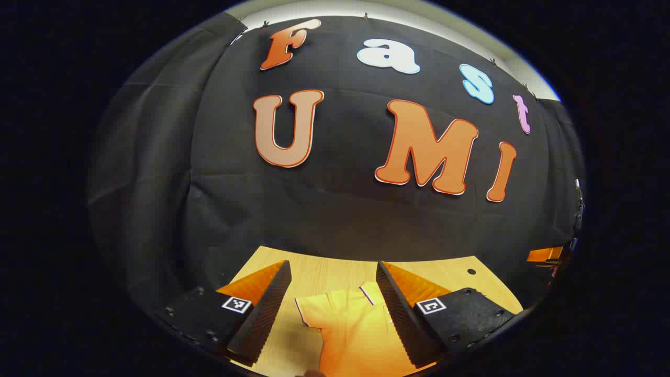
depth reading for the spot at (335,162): 49.0cm
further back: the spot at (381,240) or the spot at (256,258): the spot at (381,240)
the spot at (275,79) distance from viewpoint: 40.9cm
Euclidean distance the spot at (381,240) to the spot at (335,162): 35.0cm
